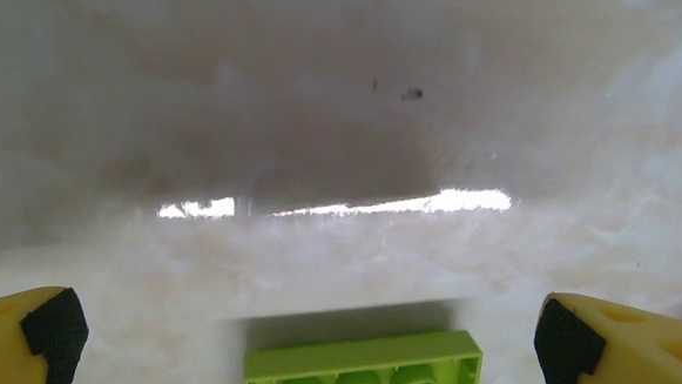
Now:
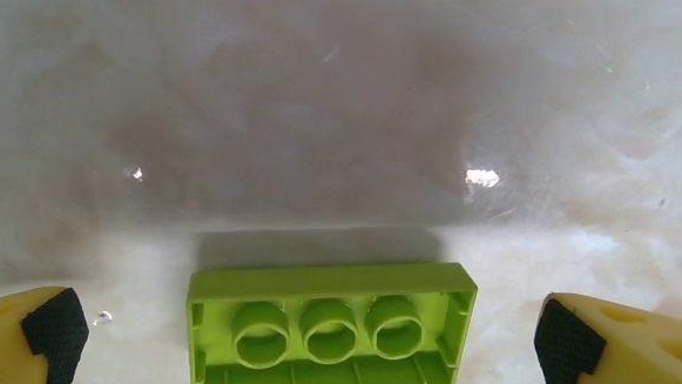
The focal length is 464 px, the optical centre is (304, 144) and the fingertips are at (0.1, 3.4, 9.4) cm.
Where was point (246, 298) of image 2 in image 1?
[290, 375]
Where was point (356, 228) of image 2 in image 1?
[377, 306]
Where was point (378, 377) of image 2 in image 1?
out of view
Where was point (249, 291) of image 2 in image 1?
[292, 369]
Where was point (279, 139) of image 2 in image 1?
[310, 240]
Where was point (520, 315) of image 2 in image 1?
[523, 367]
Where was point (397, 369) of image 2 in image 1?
out of view
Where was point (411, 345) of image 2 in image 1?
out of view
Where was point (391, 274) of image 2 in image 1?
[409, 345]
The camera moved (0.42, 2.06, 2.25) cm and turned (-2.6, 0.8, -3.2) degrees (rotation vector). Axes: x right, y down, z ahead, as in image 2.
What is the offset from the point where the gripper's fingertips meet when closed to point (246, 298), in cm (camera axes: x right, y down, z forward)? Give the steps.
Match in image 1: (290, 375)
Lens distortion: small
Corrected for the turn = (290, 375) rotated by (2.6, -0.8, 3.2) degrees = (272, 348)
Disparity in y = 348 - 298 = 50 px
Pixels from centre = 348 - 144 = 204 px
Depth = (focal length × move down - pixels from centre × move ahead) / disparity = (464 × 2.06 - 204 × 2.25) / 50 = (955.84 - 459) / 50 = 496.84 / 50 = 9.9 cm
Right of the camera = (x - centre x) × depth / focal length = (246 - 304) × 9.9 / 464 = -1.2 cm
Down from the camera = (y - centre y) × depth / focal length = (298 - 144) × 9.9 / 464 = 3.3 cm
From the fingertips = (right, down, depth) - fingertips = (-1.2, 3.3, 9.9) - (0.1, 3.4, 9.4) = (-1.3, -0.1, 0.5) cm
Between the fingers? maybe
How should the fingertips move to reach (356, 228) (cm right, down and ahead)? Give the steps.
Match in image 1: (377, 306)
Lens distortion: small
Corrected for the turn = (377, 306) rotated by (2.6, -0.8, 3.2) degrees = (361, 286)
Disparity in y = 286 - 228 = 58 px
Pixels from centre = 286 - 144 = 142 px
Depth = (focal length × move down - pixels from centre × move ahead) / disparity = (464 × 2.06 - 142 × 2.25) / 58 = (955.84 - 319.5) / 58 = 636.34 / 58 = 11.0 cm
Right of the camera = (x - centre x) × depth / focal length = (356 - 304) × 11.0 / 464 = 1.2 cm
Down from the camera = (y - centre y) × depth / focal length = (228 - 144) × 11.0 / 464 = 2.0 cm
From the fingertips = (right, down, depth) - fingertips = (1.2, 2.0, 11.0) - (0.1, 3.4, 9.4) = (1.1, -1.4, 1.6) cm
Between the fingers? no
